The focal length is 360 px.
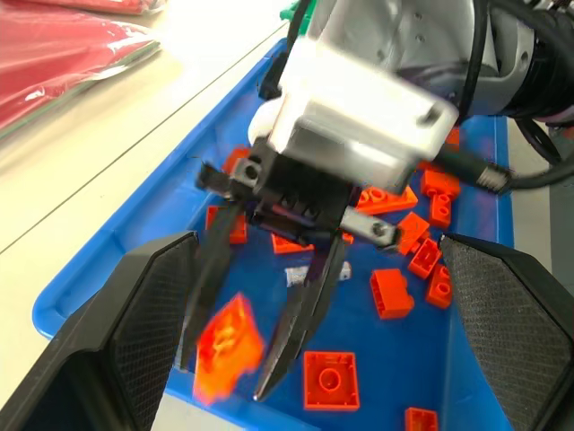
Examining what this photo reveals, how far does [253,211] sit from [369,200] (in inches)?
6.13

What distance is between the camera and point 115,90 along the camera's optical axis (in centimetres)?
39.6

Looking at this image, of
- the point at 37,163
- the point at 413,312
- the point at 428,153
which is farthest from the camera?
the point at 37,163

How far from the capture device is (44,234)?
26.6 cm

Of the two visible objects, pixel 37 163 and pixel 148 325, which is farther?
pixel 37 163

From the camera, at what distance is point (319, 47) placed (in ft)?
0.281

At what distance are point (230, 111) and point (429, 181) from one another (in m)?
0.179

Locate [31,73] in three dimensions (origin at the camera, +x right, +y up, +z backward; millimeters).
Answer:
(-262, 150, -359)

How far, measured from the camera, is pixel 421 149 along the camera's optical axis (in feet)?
0.289

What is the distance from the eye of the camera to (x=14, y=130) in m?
0.321

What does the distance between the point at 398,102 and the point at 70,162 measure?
0.323 metres

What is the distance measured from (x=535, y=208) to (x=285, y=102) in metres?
0.311

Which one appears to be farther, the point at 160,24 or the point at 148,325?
the point at 160,24

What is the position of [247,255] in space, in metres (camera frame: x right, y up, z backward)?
(-0.029, -0.027, -0.260)

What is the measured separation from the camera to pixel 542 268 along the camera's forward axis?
0.070 meters

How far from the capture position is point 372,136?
8.9 cm

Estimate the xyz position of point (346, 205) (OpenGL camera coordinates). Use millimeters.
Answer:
(24, 5, -143)

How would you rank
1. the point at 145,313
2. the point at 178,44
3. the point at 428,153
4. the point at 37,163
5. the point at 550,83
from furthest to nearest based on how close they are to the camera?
1. the point at 178,44
2. the point at 37,163
3. the point at 550,83
4. the point at 428,153
5. the point at 145,313

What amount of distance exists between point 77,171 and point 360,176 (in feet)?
0.980

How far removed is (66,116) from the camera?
360 millimetres

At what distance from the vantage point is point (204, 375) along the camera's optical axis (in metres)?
0.142

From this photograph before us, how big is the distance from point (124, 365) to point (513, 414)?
72 millimetres

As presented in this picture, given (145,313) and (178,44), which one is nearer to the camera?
(145,313)
